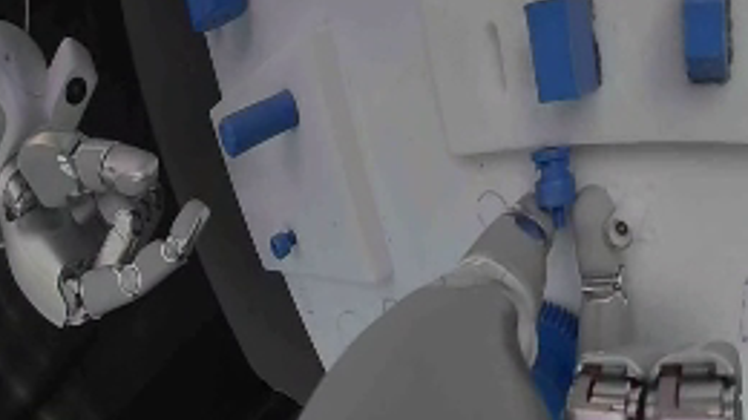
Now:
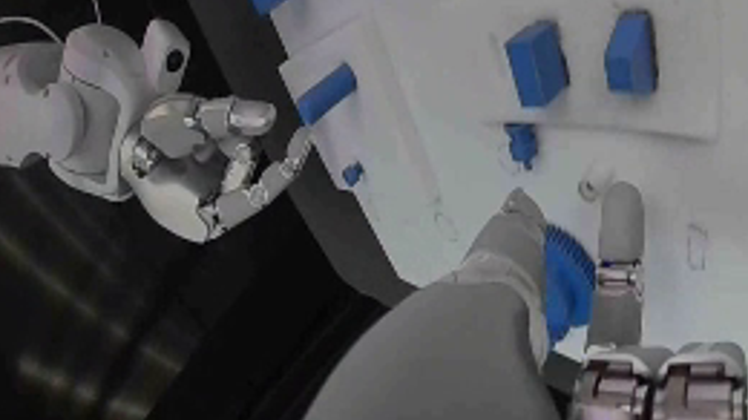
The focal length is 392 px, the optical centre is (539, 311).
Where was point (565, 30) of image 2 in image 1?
[600, 6]
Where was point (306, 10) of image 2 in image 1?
[250, 34]
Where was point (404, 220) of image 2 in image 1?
[344, 313]
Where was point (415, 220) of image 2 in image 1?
[359, 312]
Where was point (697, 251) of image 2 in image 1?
out of view
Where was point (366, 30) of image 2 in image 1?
[319, 43]
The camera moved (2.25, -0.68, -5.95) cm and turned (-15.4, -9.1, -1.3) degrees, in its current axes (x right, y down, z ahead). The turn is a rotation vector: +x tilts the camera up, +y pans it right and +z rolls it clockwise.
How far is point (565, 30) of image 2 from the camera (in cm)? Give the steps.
Same point in image 1: (600, 6)
Lens distortion: too large to triangulate
Depth by eye ≈ 12.9 cm
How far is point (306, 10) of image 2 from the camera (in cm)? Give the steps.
Same point in image 1: (250, 34)
Lens distortion: too large to triangulate
Depth by eye ≈ 20.4 cm
